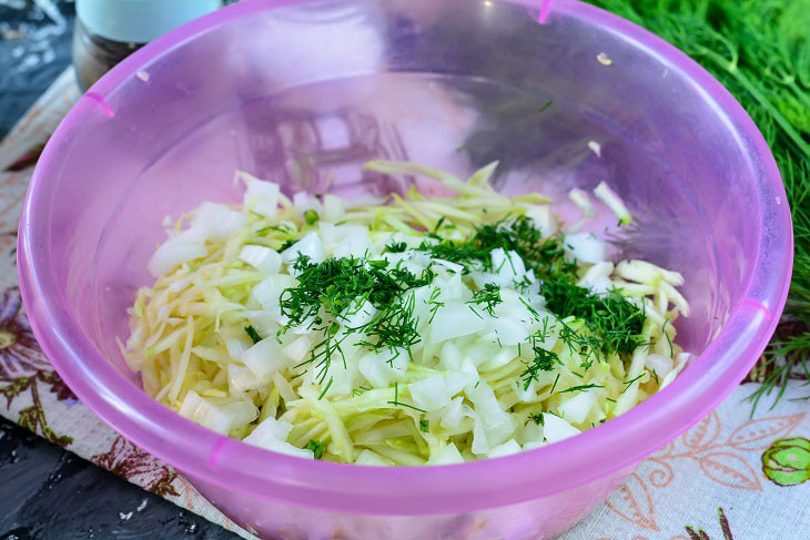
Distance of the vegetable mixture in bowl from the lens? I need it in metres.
0.444

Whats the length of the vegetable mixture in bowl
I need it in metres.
0.185

